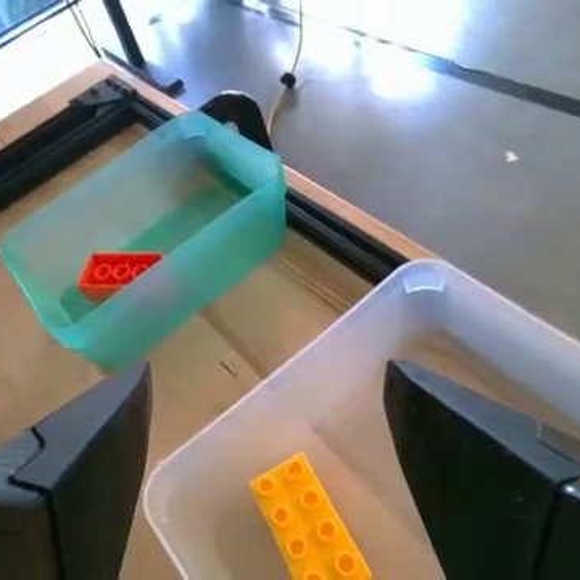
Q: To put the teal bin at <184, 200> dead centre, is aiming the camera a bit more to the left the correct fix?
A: yes
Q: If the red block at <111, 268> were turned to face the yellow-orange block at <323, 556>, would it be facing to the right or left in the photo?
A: right
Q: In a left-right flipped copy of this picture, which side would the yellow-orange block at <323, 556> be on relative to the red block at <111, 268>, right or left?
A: left
